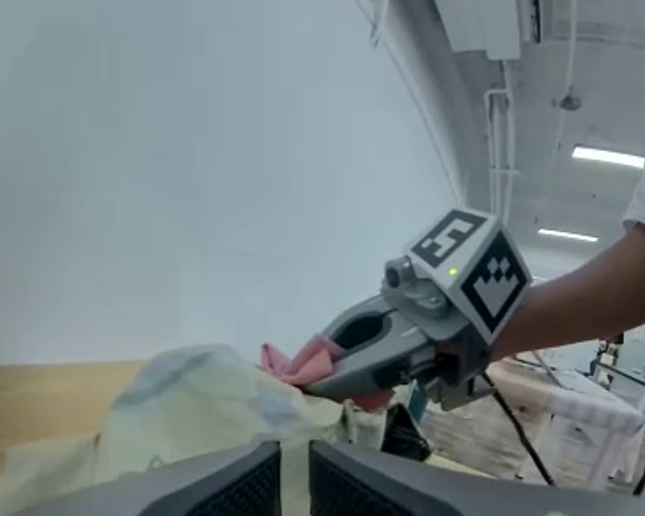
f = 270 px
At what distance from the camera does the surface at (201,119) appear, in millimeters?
around 500 mm
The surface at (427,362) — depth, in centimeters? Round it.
around 19 cm
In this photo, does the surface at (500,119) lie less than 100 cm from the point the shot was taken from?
no
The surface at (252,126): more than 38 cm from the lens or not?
yes
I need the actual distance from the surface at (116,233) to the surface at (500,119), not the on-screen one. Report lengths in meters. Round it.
around 2.95 m
